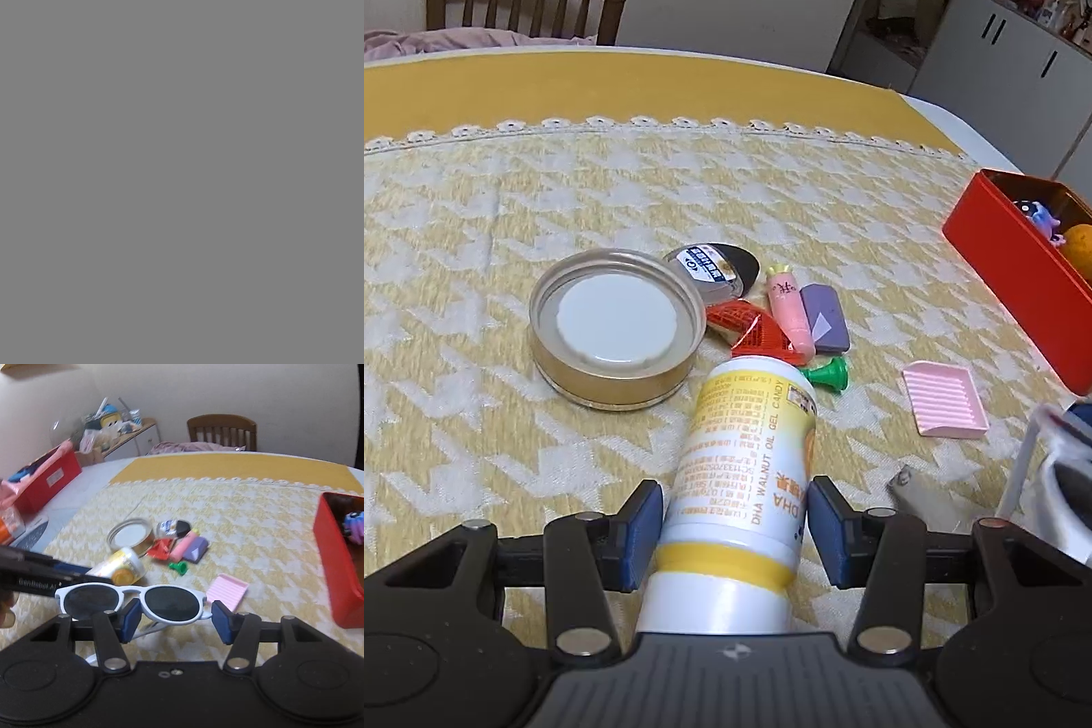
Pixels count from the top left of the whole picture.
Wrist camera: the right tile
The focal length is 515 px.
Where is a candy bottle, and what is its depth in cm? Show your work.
Pixel: (740, 459)
Edges: (673, 489), (804, 508)
Span in pixels = sqrt((804 - 673)^2 + (508 - 489)^2) = 132 px
Real span: about 3.8 cm
Depth = focal length * real span / span in pixels = 515 * 3.8 / 132 = 14.8 cm
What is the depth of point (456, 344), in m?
0.206
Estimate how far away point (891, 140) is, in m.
0.485
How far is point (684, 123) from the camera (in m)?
0.381
